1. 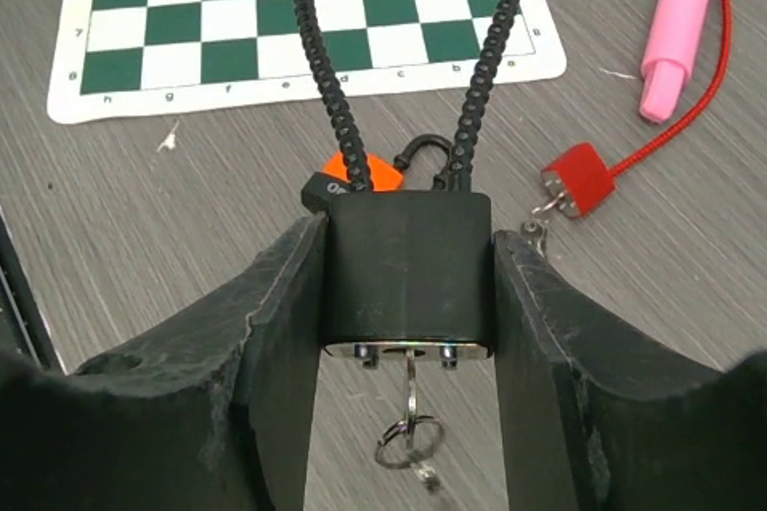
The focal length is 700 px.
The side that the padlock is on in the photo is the right.
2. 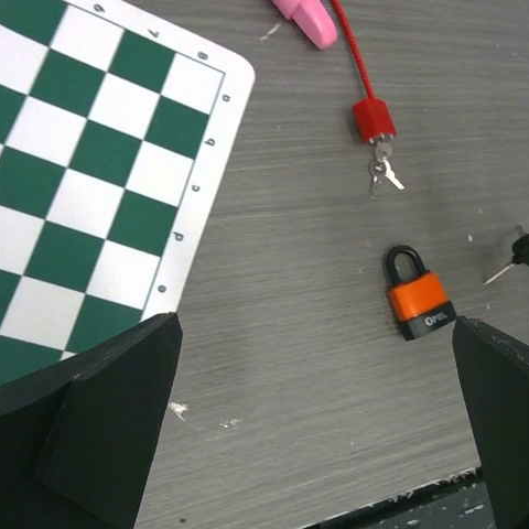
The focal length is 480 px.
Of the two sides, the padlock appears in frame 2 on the right.
